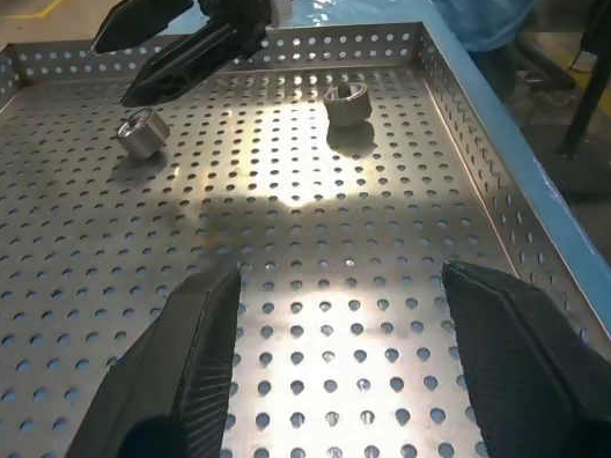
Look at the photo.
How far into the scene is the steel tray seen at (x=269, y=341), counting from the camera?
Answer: 0.217 metres.
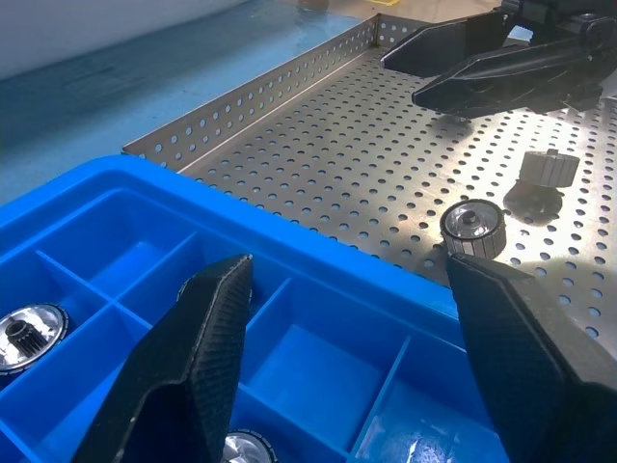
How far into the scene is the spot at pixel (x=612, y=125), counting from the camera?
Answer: 0.366 metres.
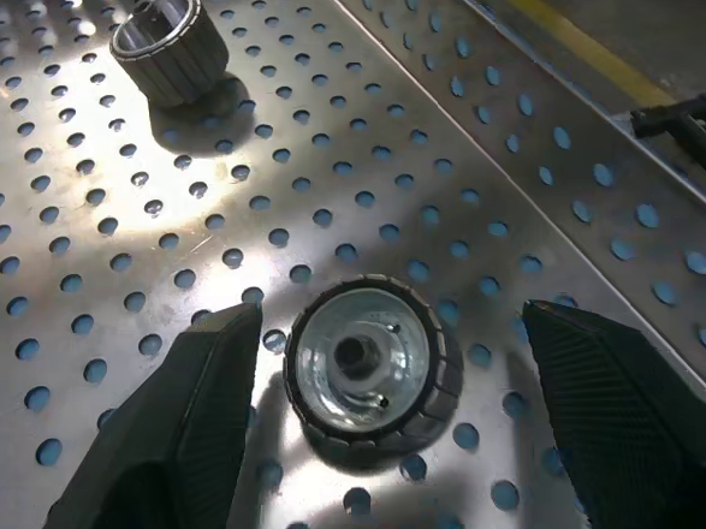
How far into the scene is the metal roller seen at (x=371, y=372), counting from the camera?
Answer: 0.095 metres.
